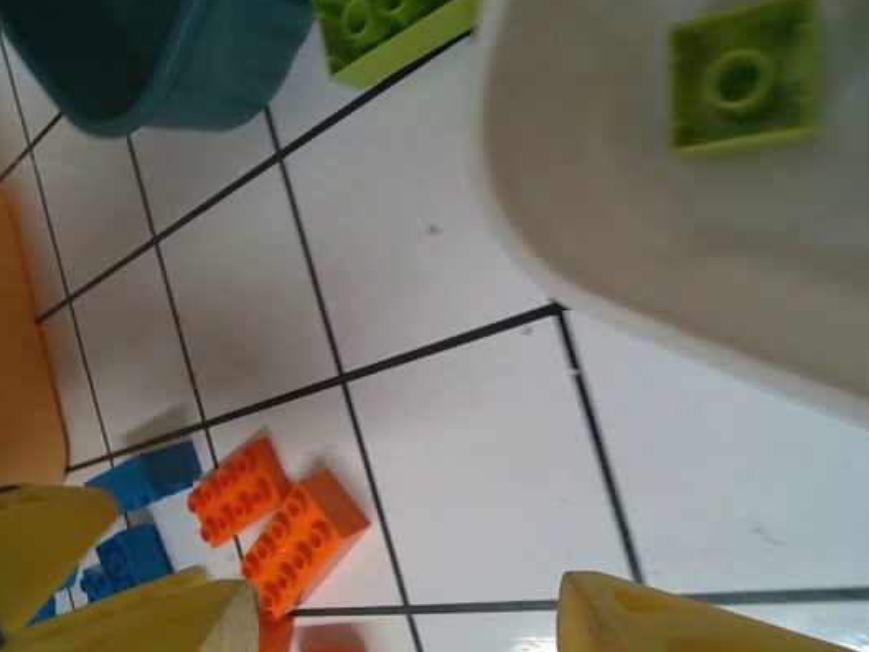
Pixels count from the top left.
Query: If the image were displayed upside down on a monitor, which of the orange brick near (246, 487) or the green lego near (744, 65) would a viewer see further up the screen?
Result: the orange brick
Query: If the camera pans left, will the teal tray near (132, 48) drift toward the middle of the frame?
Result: yes
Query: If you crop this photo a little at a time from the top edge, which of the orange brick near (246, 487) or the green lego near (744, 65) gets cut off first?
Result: the green lego
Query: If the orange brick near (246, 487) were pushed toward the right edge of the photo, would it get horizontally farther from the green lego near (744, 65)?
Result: no
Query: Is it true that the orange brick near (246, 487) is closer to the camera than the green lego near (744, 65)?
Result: no
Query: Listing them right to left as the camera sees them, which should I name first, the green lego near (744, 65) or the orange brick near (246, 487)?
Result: the green lego
